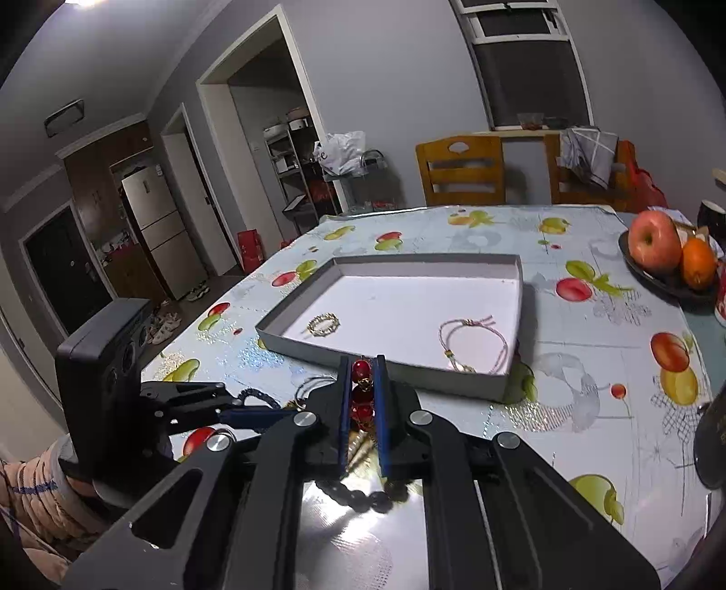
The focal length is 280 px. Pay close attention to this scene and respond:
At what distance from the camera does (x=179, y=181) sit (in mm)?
2668

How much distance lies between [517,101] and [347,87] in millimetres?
883

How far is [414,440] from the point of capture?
0.074 meters

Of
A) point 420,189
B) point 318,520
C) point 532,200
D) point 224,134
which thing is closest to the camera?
point 318,520

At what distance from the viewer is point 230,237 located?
2.685 meters

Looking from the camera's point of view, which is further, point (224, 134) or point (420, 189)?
point (224, 134)

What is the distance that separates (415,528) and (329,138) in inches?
63.97

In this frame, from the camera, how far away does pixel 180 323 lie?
239.6cm

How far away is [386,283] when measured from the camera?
1.351ft

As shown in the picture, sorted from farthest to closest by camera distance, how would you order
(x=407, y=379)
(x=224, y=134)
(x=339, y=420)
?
(x=224, y=134), (x=407, y=379), (x=339, y=420)

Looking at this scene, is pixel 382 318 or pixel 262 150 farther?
pixel 262 150

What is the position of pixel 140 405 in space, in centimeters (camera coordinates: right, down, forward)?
(-15.3, 7.5, 14.0)

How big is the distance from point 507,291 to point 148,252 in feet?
12.161

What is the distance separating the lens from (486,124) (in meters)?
1.010

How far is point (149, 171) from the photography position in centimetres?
246.2

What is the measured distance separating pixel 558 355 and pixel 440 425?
215 mm

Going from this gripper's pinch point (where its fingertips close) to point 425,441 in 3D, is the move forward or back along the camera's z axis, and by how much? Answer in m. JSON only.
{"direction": "back", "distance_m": 0.058}

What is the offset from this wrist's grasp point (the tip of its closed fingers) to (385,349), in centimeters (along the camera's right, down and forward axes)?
(2.6, 1.9, 16.5)

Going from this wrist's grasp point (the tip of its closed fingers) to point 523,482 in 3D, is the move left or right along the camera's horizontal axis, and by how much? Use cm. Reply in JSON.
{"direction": "right", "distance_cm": 3.9}

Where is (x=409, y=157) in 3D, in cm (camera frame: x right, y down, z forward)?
(25.5, -72.3, 130.1)

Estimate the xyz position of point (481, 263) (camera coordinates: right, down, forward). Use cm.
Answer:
(15.8, -4.4, 33.8)

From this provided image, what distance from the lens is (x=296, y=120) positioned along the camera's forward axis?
2.257 meters

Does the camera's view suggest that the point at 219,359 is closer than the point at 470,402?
No

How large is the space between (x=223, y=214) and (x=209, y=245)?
883 mm

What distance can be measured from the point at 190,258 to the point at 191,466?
381.0 cm

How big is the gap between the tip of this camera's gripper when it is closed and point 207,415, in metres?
0.130

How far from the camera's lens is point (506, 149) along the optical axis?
40.35 inches
